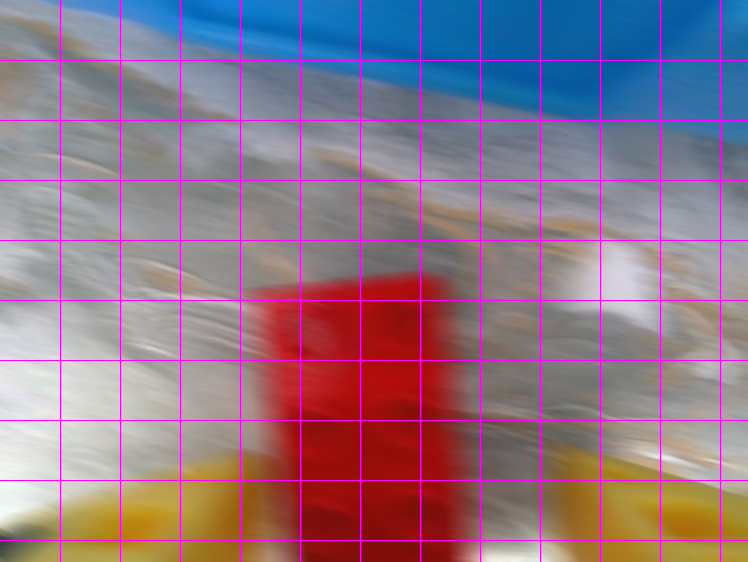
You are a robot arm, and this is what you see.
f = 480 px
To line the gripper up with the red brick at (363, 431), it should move 0.7 cm left and 1.7 cm up.
